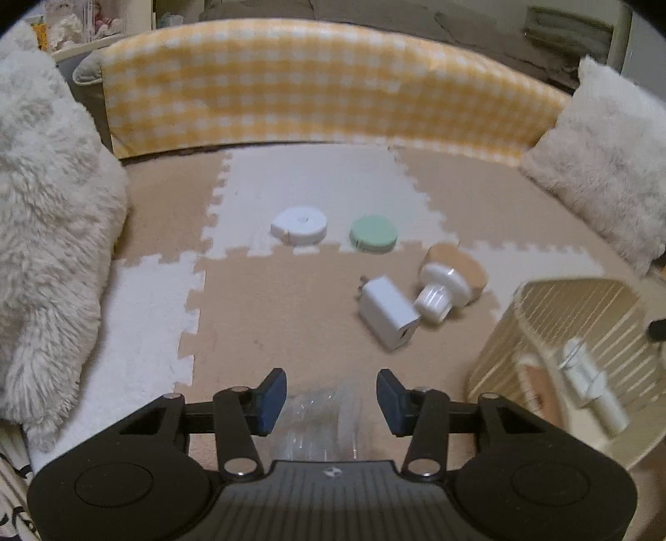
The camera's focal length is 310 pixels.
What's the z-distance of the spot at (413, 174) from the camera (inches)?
About 17.9 inches.
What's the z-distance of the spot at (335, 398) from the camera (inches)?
About 8.5 inches.
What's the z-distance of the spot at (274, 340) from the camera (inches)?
About 9.5 inches.
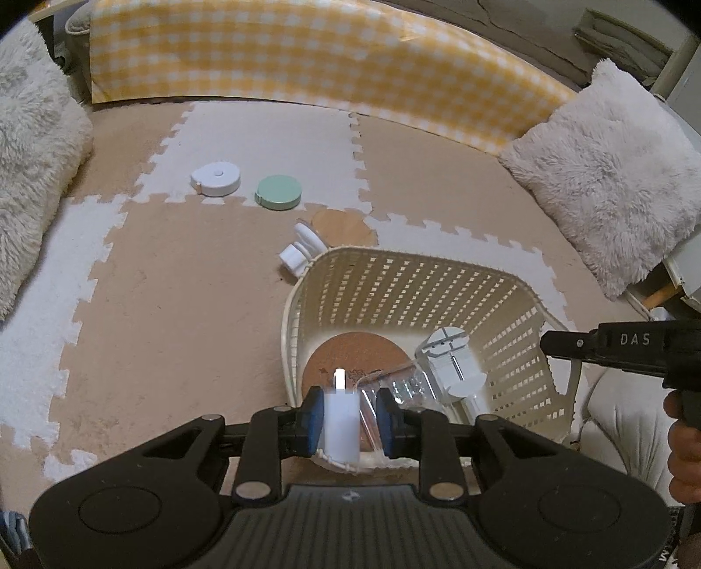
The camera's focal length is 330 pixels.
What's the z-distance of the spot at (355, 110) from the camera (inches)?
About 20.0 inches.
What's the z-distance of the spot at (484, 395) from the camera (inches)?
About 11.0 inches.
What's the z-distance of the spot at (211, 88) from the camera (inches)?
About 16.9 inches.
